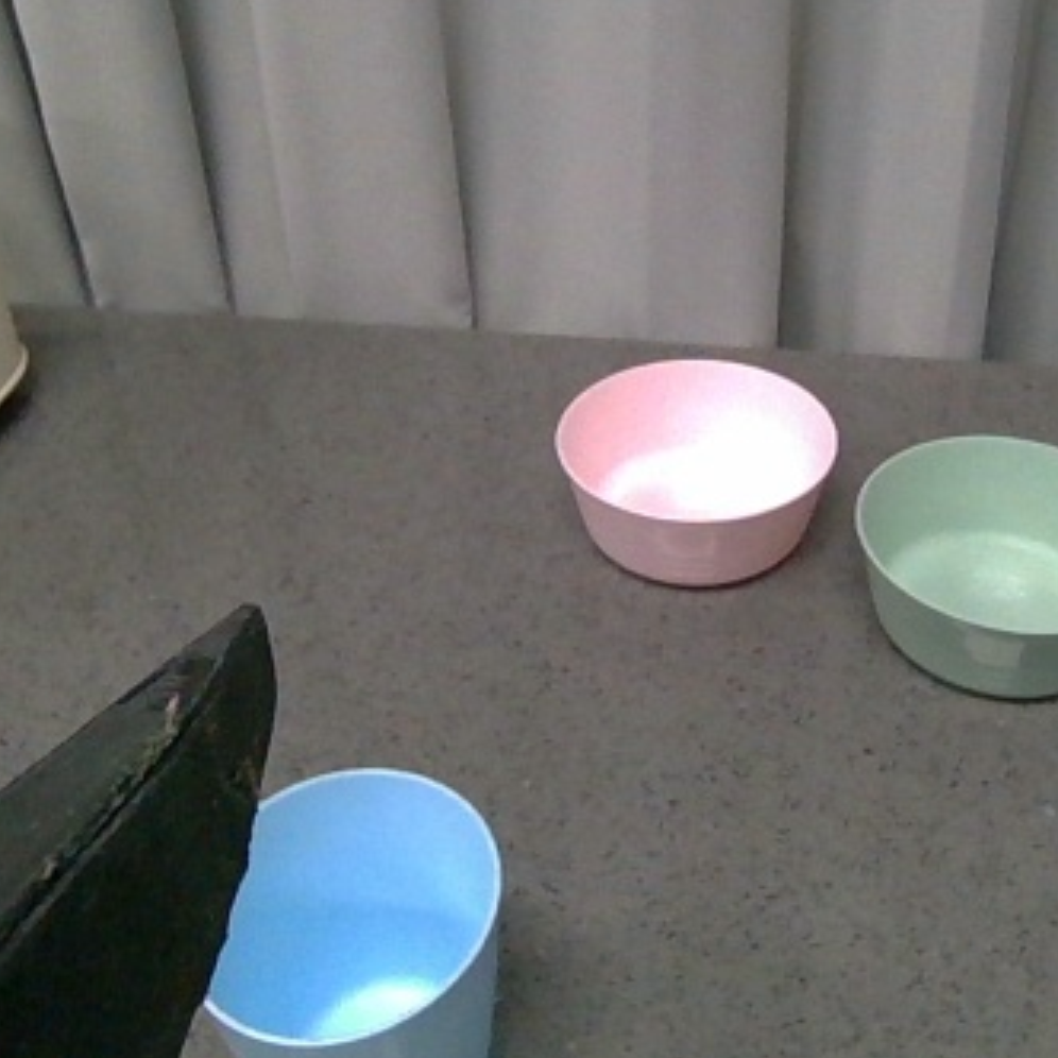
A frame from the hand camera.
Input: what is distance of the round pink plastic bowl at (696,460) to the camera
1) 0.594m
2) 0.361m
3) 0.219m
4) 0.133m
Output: 1
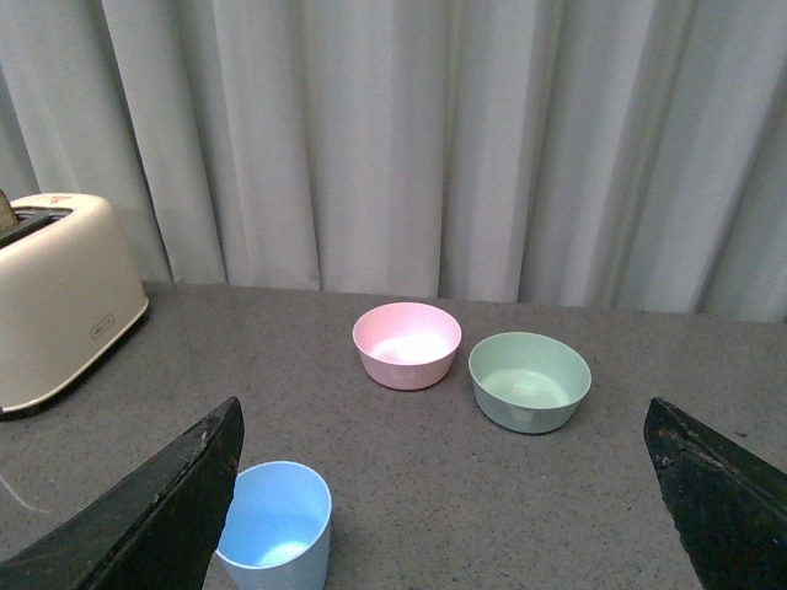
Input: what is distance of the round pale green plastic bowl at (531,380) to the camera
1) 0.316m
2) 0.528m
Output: 2
